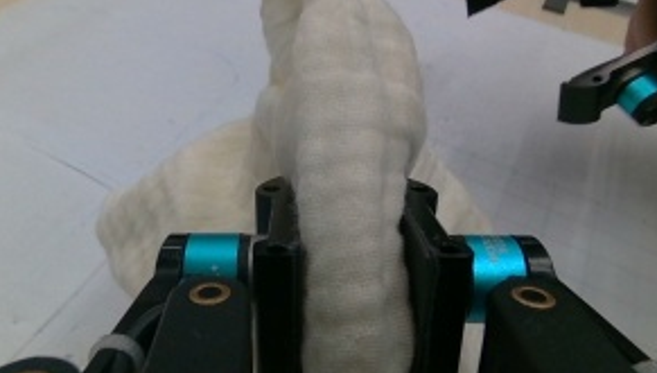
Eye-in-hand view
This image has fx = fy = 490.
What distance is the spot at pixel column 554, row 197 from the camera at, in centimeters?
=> About 28.2 cm.
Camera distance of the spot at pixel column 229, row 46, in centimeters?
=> About 35.3 cm.
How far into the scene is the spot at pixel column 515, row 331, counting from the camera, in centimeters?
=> About 6.5 cm.
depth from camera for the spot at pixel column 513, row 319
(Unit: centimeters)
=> About 6.7 cm.
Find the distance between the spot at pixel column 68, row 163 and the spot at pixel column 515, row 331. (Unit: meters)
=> About 0.258 m.
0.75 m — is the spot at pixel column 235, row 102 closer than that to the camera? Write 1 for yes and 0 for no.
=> 1
